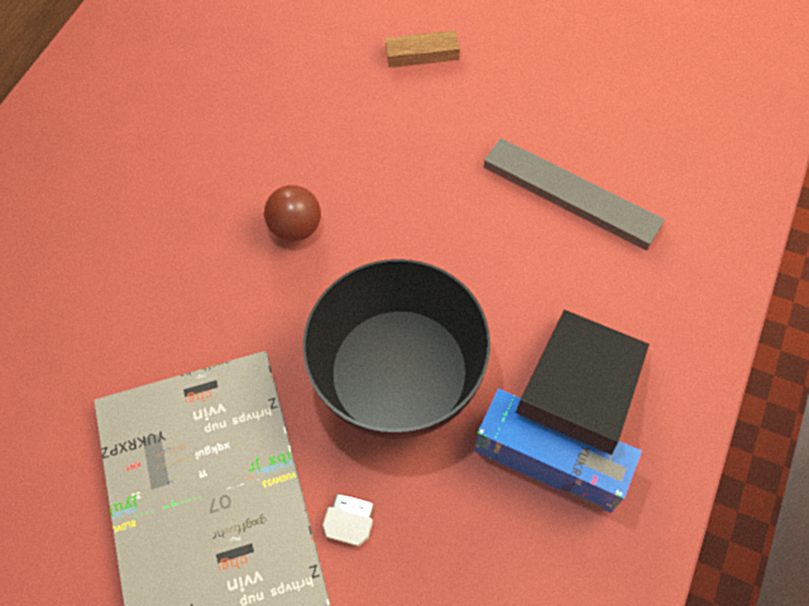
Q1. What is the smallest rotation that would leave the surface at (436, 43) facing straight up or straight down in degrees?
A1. 0°

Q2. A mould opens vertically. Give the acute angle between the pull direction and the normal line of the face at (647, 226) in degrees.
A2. 0°

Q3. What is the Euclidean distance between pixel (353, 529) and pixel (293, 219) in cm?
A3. 22.4 centimeters

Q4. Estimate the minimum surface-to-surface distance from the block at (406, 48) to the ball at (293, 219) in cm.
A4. 15.2 centimeters

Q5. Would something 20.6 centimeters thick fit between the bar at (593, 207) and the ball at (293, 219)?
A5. no

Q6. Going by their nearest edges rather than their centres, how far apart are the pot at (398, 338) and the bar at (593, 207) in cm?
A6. 12.8 centimeters

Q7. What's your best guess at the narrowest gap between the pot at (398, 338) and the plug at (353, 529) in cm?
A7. 4.3 centimeters

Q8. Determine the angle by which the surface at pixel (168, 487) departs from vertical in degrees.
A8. 90°

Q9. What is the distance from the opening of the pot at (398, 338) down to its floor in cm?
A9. 5.4 centimeters

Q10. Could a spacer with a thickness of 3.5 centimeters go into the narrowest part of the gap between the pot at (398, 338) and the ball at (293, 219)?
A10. yes

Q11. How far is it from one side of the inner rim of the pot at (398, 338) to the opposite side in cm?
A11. 11.7 centimeters

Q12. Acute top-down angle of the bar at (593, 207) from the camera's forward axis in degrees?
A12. 54°

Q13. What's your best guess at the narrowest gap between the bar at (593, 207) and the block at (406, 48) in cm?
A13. 9.5 centimeters

